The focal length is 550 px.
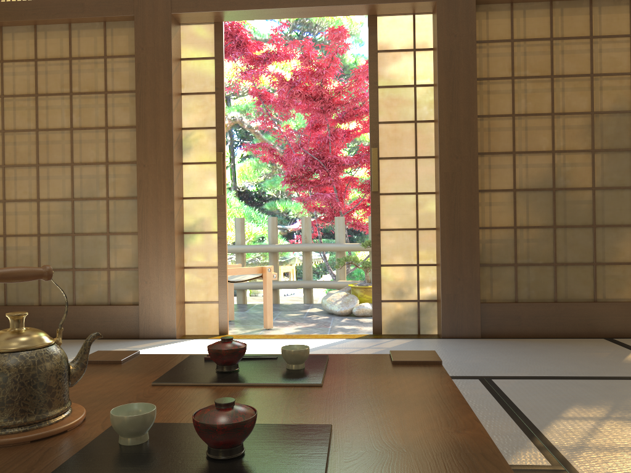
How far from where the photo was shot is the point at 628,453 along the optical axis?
168cm

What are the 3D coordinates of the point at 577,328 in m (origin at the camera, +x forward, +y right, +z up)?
(3.58, 1.72, -0.60)

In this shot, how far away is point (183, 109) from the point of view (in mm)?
3932

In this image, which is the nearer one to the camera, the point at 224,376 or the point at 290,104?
the point at 224,376

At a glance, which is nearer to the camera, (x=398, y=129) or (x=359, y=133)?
(x=398, y=129)

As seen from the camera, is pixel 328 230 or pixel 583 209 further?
pixel 328 230

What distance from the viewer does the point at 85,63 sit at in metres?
3.87

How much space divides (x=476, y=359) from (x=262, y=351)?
123 centimetres

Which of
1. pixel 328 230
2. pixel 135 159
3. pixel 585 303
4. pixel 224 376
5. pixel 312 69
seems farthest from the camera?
pixel 328 230

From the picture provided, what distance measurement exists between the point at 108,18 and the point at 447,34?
2.32 m

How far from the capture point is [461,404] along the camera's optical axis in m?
1.10

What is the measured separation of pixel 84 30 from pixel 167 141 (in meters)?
1.04

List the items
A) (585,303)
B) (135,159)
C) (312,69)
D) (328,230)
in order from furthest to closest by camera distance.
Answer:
(328,230) → (312,69) → (135,159) → (585,303)

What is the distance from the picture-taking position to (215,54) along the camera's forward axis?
3.90 meters

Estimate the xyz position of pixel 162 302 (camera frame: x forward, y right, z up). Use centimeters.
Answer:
(374, -105, -45)

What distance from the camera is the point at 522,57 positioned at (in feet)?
12.0

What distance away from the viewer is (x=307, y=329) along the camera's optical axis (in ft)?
15.3

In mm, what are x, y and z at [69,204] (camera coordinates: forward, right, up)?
(3882, -1744, 225)

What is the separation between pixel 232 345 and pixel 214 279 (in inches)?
103

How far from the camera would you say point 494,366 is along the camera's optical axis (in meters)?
2.80

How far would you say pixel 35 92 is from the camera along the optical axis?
389 cm

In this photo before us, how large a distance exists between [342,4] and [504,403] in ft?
8.92

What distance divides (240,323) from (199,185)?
5.29 ft
